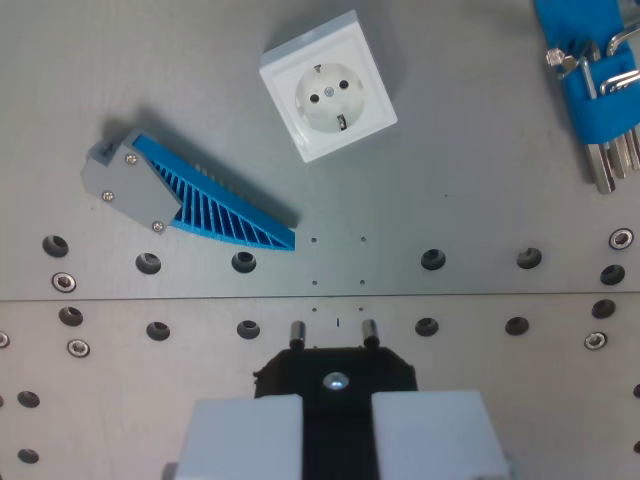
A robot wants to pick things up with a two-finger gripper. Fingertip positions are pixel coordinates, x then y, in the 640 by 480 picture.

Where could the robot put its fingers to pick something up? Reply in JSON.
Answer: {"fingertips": [[268, 113], [392, 54]]}

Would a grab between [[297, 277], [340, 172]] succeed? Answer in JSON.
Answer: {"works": false, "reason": "slips"}

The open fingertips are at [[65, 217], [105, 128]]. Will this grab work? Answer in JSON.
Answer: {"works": false, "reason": "off_balance"}

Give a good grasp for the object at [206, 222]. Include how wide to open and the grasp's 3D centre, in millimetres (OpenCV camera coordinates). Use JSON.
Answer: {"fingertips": [[172, 233], [219, 166]], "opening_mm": 62, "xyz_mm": [-87, -30, 413]}

